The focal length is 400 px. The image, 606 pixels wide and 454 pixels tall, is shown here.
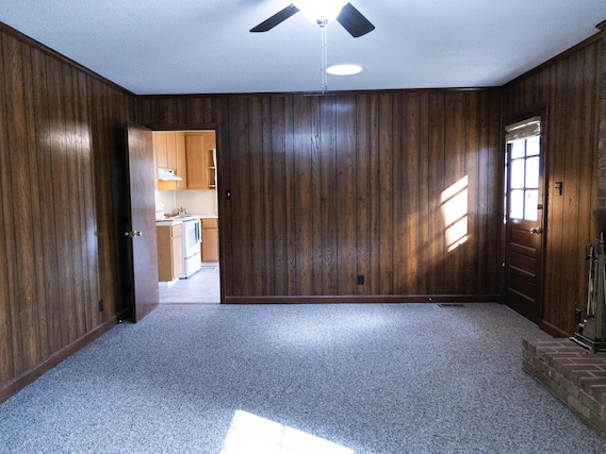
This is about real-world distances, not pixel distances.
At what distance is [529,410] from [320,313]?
7.76 ft

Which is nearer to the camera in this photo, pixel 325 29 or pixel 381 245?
pixel 325 29

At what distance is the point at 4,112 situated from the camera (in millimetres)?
2677

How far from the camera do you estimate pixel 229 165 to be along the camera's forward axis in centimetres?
478

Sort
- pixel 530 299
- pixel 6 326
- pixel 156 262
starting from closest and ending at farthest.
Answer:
pixel 6 326
pixel 530 299
pixel 156 262

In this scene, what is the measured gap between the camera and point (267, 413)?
2.45 m

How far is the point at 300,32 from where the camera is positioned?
2.91 m

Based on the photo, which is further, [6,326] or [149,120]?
[149,120]

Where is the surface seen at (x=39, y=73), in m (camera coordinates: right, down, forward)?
(-2.01, -1.17, 3.06)

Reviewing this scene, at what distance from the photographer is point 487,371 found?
2.96 m

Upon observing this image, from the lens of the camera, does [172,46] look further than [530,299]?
No

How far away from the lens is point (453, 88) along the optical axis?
4.62m

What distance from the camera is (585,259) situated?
10.5ft

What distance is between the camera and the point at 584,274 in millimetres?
3258

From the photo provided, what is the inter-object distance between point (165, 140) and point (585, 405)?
6331mm

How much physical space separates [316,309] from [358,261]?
766 mm

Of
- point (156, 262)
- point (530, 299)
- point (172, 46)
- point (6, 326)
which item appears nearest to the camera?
point (6, 326)

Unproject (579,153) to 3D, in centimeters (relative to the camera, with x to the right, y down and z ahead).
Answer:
(225, -60, 331)

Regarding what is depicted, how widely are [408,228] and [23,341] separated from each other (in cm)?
383

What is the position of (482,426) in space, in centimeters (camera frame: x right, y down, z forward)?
(101, 113, 228)

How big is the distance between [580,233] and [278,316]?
2.89 m

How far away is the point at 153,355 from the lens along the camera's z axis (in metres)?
3.34

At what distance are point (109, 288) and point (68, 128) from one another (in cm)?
162
